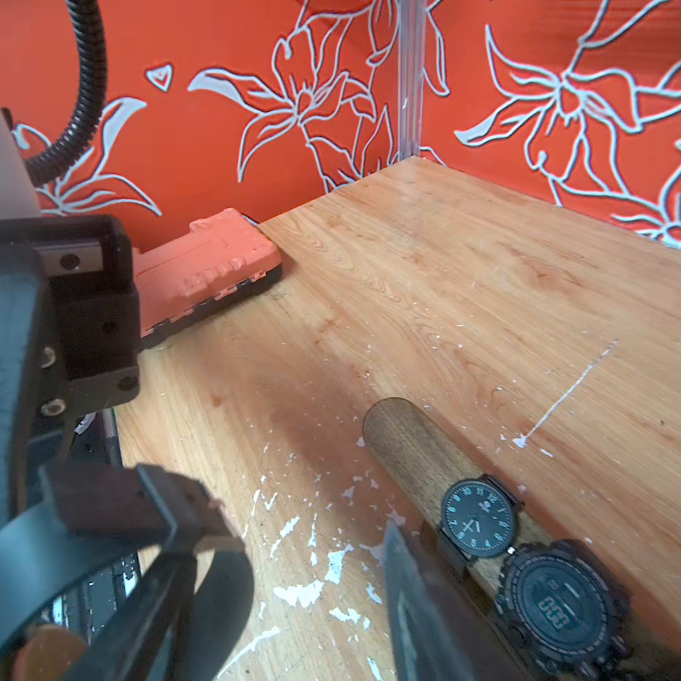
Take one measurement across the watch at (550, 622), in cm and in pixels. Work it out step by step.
Actual size ≈ 5.7 cm
Opposite edges: (521, 649), (606, 573)
Size in the image = √((606 − 521)² + (649 − 573)²) = 114 px
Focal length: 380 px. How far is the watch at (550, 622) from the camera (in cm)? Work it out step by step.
Depth = focal length × actual size / size in the image = 380 × 5.7 / 114 = 19.0 cm
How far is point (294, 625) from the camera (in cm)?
27.1
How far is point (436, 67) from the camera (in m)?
0.678
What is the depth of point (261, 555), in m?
0.303
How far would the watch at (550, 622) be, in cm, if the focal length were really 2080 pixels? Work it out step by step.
Depth = focal length × actual size / size in the image = 2080 × 5.7 / 114 = 104.0 cm
